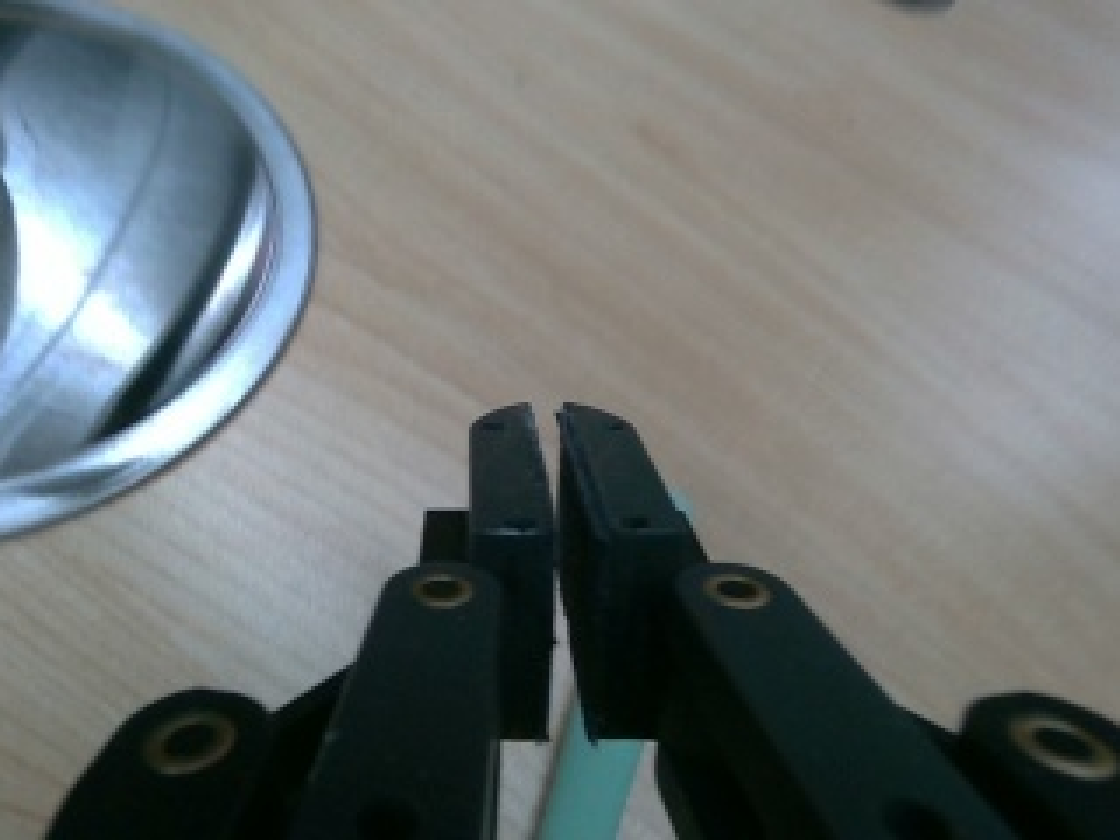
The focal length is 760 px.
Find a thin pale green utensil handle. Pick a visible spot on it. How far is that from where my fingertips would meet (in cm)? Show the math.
Where the fingertips would meet: at (541, 463), depth ≈ 11.2 cm
Thin pale green utensil handle: at (596, 789), depth ≈ 13.2 cm
Ahead = object depth − fingertip depth = 13.2 − 11.2 = 2.0 cm
Right of the fingertips ≈ 1.1 cm
Down from the fingertips ≈ 5.8 cm
Distance = √(ahead² + right² + down²) = √(2.0² + 1.1² + 5.8²) = 6.2 cm
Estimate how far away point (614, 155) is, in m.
0.21
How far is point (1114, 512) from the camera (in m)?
0.19
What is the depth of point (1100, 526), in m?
0.19
